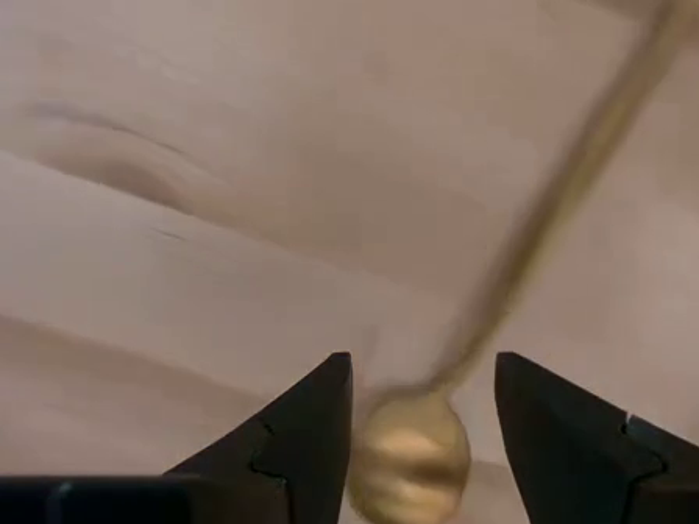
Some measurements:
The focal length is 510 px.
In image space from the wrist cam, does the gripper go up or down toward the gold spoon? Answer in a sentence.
As shown by the wrist cam, the gripper reaches the gold spoon in aim by moving down.
